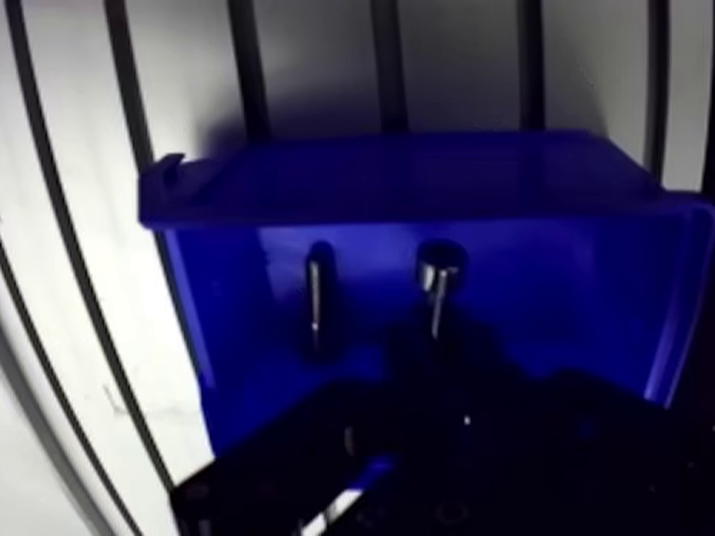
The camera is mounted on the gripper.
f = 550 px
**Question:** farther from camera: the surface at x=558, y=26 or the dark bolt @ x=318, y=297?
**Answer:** The dark bolt @ x=318, y=297.

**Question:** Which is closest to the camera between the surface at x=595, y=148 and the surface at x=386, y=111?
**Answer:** The surface at x=595, y=148.

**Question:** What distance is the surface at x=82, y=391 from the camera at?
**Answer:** Around 0.273 meters.

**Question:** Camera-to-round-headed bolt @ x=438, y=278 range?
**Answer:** Around 0.167 meters.

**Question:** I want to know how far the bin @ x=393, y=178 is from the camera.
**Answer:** Around 0.149 meters.

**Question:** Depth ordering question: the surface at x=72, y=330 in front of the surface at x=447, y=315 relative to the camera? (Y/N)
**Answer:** N.

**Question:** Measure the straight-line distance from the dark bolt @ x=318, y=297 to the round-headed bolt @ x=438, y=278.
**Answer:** Around 0.064 meters.

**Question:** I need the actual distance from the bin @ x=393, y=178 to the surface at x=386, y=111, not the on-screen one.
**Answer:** Around 0.057 meters.

